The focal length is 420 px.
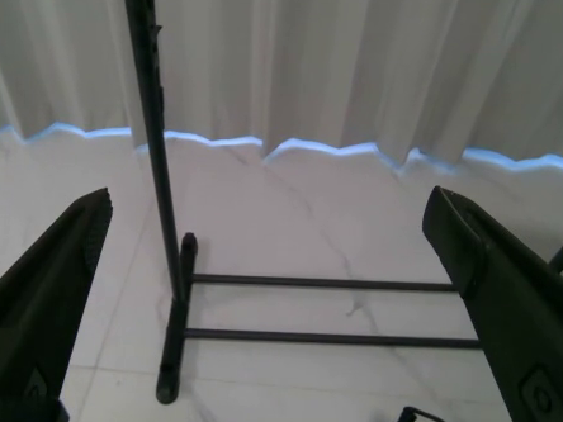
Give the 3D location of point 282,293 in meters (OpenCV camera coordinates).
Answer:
(0.000, 0.189, 0.944)

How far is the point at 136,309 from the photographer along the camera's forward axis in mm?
870

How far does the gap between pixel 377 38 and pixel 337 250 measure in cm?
59.1

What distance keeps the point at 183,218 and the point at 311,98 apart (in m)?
0.545

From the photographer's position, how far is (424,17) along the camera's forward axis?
1.106m

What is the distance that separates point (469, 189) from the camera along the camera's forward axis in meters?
1.285

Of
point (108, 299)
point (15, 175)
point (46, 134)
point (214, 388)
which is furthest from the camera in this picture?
point (46, 134)

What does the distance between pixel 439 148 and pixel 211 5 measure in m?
0.817

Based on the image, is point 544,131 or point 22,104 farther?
point 544,131

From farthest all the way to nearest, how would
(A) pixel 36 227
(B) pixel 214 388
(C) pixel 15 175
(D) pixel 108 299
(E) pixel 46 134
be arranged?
(E) pixel 46 134 > (C) pixel 15 175 > (A) pixel 36 227 > (D) pixel 108 299 > (B) pixel 214 388

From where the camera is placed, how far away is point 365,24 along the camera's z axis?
1.126m

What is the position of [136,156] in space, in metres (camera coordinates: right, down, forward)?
(-0.464, -0.175, 1.271)

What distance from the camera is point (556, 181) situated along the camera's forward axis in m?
1.386

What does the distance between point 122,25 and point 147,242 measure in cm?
58.1

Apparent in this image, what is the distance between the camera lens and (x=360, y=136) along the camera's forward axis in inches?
53.94

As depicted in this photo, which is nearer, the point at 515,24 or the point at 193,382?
the point at 193,382

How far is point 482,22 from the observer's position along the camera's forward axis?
1110 mm

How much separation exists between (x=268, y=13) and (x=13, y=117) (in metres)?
0.860

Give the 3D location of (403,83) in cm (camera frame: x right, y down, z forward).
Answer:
(34.9, -36.9, 122.7)

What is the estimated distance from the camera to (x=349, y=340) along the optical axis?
0.870 m

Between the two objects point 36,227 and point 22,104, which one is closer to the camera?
point 36,227

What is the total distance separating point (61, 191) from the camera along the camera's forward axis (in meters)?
1.117

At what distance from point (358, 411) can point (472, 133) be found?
0.968 m
